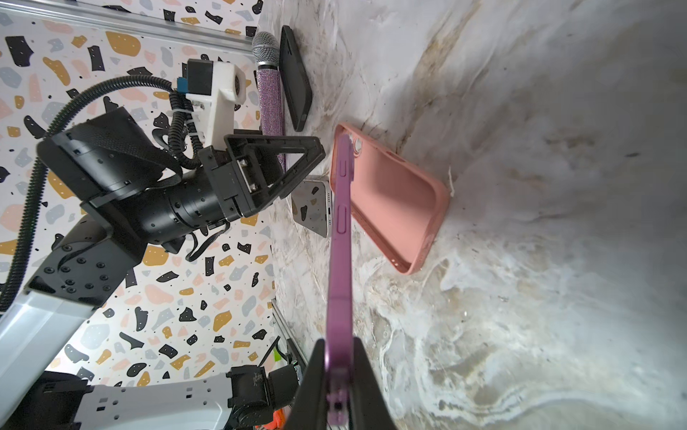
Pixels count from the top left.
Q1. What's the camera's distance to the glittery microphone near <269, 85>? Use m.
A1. Approximately 0.437 m.

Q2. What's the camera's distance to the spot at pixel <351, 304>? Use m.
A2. Approximately 0.076 m.

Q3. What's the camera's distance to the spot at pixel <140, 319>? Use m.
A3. Approximately 0.639 m.

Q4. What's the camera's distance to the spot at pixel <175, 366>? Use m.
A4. Approximately 0.676 m.

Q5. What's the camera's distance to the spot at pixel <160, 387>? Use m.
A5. Approximately 0.371 m.

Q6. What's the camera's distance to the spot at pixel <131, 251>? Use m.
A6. Approximately 0.232 m.

